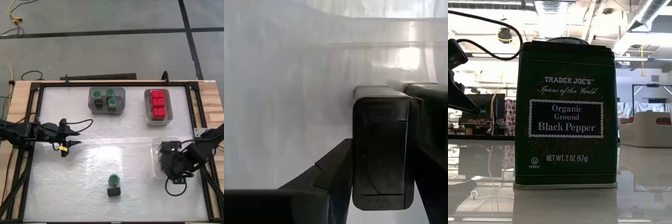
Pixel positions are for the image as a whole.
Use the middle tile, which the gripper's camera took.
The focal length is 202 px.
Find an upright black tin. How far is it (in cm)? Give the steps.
Location: (383, 146)
Endpoints: (352, 147), (406, 149)
Size in the image = √((406 - 352)² + (149 - 147)²) = 54 px
Actual size ≈ 2.6 cm
Distance = focal length × actual size / size in the image = 202 × 2.6 / 54 = 9.7 cm
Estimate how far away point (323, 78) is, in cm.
16.6
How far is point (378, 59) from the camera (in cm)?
16.5
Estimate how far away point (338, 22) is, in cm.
15.7
